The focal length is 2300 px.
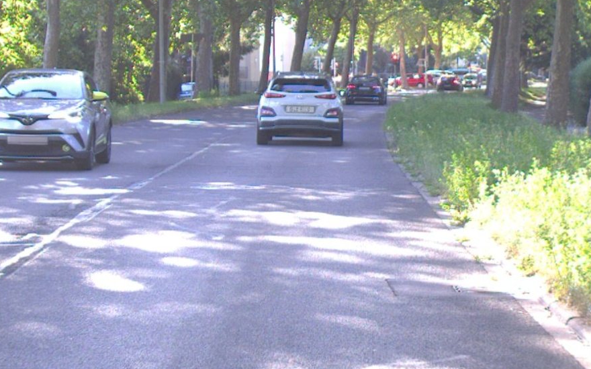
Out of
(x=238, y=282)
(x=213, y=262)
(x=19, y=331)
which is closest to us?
(x=19, y=331)

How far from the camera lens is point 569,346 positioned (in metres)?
13.3

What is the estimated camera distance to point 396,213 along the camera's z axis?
25079 millimetres

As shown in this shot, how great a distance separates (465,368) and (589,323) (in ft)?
6.93

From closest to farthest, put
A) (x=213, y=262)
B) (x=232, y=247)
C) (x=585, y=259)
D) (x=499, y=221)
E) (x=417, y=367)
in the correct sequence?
1. (x=417, y=367)
2. (x=585, y=259)
3. (x=213, y=262)
4. (x=232, y=247)
5. (x=499, y=221)

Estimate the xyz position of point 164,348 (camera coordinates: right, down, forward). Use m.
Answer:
(-0.72, 0.89, 12.63)

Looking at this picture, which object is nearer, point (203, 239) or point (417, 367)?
point (417, 367)

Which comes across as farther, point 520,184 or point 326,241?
point 520,184

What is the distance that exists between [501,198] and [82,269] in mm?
6312

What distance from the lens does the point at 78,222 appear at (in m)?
22.3

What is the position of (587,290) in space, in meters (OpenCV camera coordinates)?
(1.89, 0.69, 14.96)

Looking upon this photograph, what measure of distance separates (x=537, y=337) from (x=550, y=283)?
319 cm

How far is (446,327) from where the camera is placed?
551 inches

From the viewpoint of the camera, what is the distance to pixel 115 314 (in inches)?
564

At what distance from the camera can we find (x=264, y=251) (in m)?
19.3

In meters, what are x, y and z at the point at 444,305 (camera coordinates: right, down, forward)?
(0.99, 0.80, 15.36)

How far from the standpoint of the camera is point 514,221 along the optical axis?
21691 mm

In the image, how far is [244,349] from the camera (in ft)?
41.5

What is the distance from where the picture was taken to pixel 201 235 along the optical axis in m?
20.8

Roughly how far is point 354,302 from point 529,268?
2996 millimetres

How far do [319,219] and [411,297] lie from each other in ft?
25.7

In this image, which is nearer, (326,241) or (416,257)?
(416,257)

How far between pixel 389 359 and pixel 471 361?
0.45m
